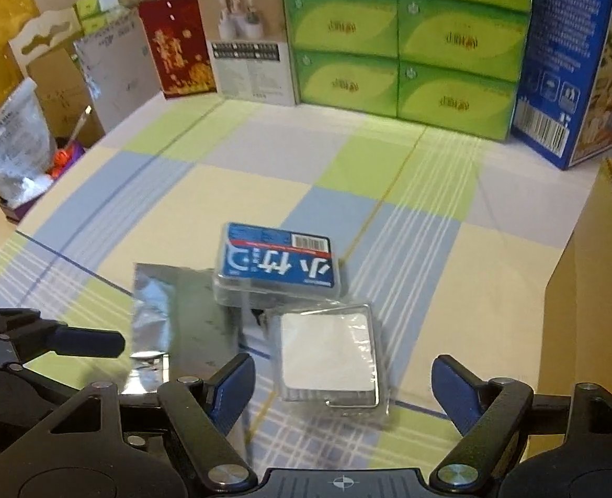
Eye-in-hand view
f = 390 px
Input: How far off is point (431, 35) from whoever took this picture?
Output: 342 millimetres.
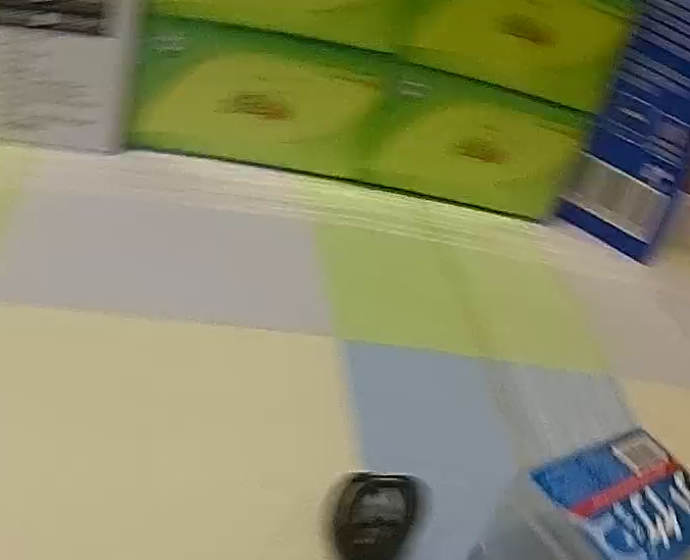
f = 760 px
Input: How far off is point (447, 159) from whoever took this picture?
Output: 439 millimetres.
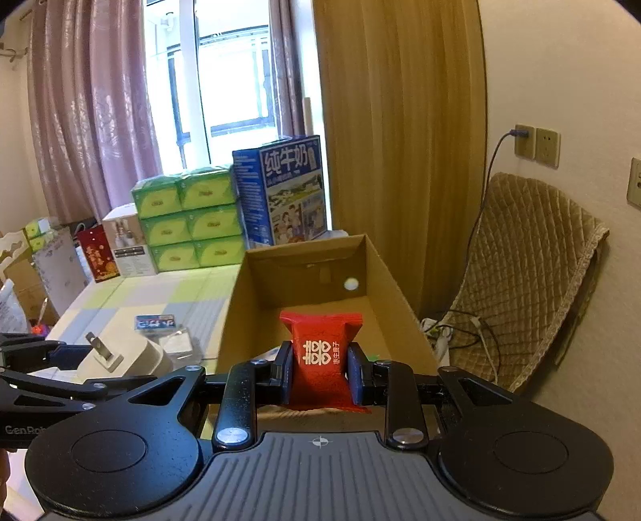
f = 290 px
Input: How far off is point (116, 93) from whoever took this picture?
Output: 1146 millimetres.
